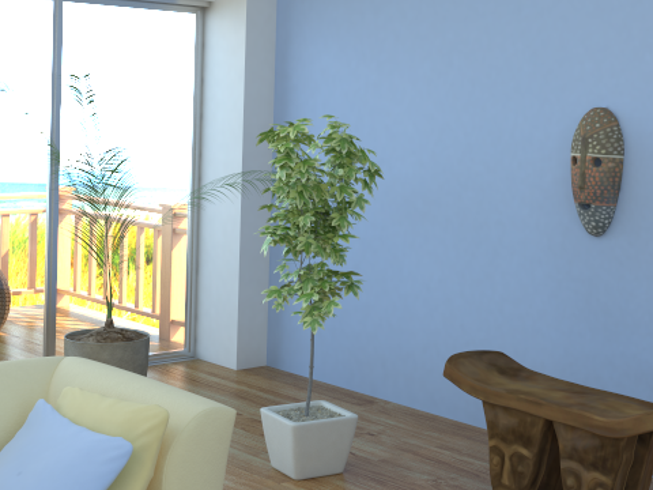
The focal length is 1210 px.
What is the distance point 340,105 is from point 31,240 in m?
1.69

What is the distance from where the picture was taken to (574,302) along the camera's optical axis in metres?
5.08

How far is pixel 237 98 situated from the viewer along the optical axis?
6.55m

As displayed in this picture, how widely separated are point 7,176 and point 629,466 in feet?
11.4

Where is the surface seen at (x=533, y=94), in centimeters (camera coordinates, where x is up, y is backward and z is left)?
(65, -518, -90)

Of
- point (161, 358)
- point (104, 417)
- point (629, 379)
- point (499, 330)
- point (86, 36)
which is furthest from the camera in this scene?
point (161, 358)

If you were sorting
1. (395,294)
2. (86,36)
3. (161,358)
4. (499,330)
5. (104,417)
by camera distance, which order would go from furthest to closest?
(161,358) → (86,36) → (395,294) → (499,330) → (104,417)

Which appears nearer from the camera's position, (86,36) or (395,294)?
(395,294)

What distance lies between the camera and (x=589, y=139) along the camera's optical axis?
4837 mm

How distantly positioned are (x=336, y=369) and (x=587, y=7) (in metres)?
2.39

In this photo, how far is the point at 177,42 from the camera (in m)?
6.70

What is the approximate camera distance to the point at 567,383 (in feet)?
14.8

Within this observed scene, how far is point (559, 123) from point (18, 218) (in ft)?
9.12

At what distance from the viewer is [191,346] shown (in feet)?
22.8

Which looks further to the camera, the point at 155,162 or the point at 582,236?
the point at 155,162

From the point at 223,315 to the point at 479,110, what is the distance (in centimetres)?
206

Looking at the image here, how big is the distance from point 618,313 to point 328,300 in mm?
1192

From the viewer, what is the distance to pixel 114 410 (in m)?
3.27

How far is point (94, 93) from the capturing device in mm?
6424

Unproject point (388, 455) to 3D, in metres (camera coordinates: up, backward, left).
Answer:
(-0.87, -5.11, -0.26)

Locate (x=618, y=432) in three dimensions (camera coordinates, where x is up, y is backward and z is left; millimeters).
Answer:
(-620, -3983, -966)

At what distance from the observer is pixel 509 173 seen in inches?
210
